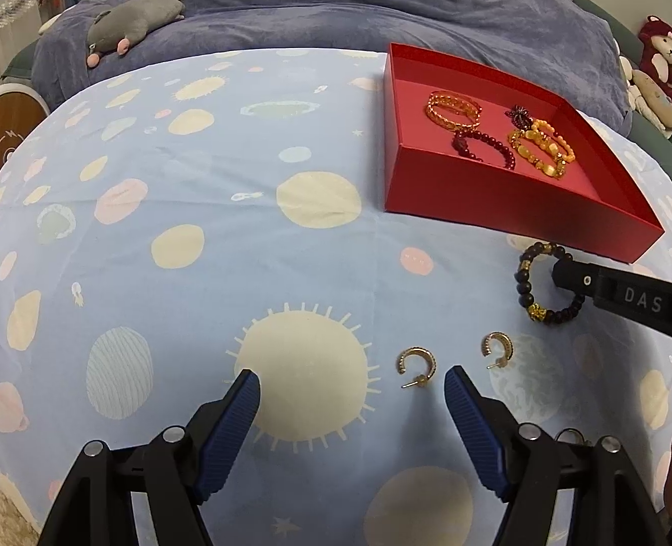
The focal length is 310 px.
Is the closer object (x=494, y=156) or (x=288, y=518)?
(x=288, y=518)

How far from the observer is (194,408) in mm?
119

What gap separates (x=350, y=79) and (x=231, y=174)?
205 millimetres

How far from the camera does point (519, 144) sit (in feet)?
0.812

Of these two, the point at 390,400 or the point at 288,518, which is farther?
the point at 390,400

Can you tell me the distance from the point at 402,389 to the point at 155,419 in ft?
0.383

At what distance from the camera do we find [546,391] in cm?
12.9

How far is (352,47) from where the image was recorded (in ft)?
2.222

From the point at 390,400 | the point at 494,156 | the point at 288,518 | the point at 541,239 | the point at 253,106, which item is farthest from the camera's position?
the point at 253,106

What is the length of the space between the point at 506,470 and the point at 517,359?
0.096 meters

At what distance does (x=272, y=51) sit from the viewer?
37.0 cm

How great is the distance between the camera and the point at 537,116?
310 millimetres

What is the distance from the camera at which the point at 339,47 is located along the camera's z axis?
26.63 inches

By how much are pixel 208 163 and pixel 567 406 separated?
286 mm

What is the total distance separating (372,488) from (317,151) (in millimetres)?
216

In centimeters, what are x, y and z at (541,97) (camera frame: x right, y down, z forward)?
(26.1, -23.3, 28.6)

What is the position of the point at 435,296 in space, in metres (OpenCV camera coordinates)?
(0.052, 0.012, 0.157)

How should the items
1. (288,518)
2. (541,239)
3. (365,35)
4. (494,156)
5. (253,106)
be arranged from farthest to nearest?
(365,35) > (253,106) > (494,156) > (541,239) > (288,518)

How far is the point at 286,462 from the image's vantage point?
110mm

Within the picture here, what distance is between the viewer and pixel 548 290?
163mm

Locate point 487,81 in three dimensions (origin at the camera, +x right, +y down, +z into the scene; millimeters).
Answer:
(180, -238, 291)

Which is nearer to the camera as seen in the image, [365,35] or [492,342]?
[492,342]

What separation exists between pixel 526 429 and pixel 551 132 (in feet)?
1.221
